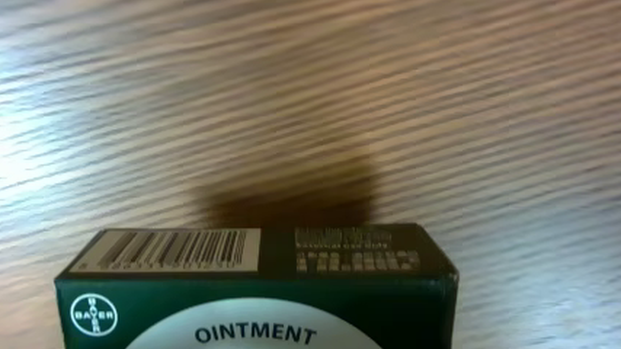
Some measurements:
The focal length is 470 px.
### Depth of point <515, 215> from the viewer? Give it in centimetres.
Close to 10.9 centimetres.

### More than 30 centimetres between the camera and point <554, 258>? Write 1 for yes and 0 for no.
0

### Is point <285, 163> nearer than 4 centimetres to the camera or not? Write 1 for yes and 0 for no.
0

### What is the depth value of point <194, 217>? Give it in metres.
About 0.112 metres.

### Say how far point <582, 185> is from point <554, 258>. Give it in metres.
Somewhere around 0.018 metres.

